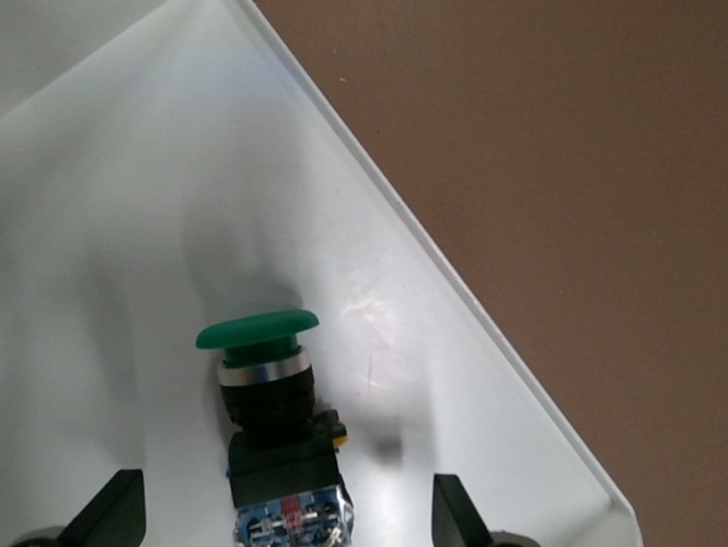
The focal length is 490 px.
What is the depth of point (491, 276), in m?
0.246
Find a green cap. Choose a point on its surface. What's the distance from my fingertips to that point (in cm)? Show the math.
Where the fingertips would meet: pixel (293, 485), depth ≈ 16.4 cm
Green cap: pixel (255, 334), depth ≈ 14.6 cm
Ahead = object depth - fingertip depth = 14.6 - 16.4 = -1.8 cm
Right of the fingertips ≈ -1.0 cm
Down from the fingertips ≈ -5.1 cm
Distance = sqrt(ahead^2 + right^2 + down^2) = sqrt((-1.8)^2 + (-1.0)^2 + (-5.1)^2) = 5.5 cm
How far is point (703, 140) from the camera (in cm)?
25.3
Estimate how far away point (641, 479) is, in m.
0.253
